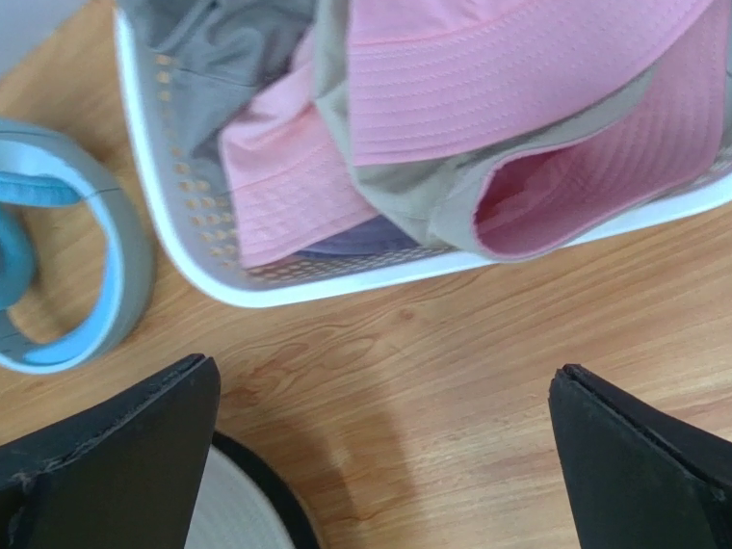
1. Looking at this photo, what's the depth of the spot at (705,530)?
approximately 74 millimetres
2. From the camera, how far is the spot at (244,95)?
approximately 363 millimetres
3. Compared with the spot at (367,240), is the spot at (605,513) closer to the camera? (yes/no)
yes
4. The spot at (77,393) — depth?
approximately 549 millimetres
